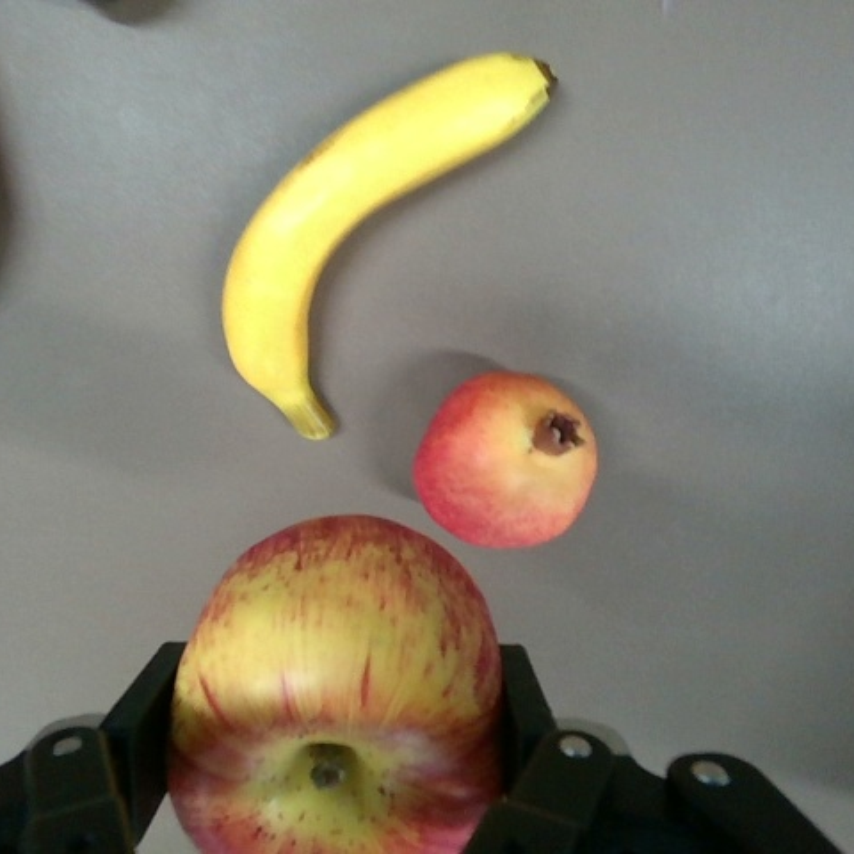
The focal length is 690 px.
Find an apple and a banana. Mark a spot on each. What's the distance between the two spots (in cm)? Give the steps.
Apple: pixel (337, 689), depth ≈ 11.6 cm
Banana: pixel (472, 105), depth ≈ 27.2 cm
Difference in the image plane ≈ 17.9 cm
Depth difference = 27.2 - 11.6 = 15.6 cm
Straight-line distance = sqrt(difference in the image plane^2 + depth difference^2) = sqrt(17.9^2 + 15.6^2) = 23.7 cm
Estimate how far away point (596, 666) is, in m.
0.381
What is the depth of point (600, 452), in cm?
34.6
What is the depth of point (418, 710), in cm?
11.7
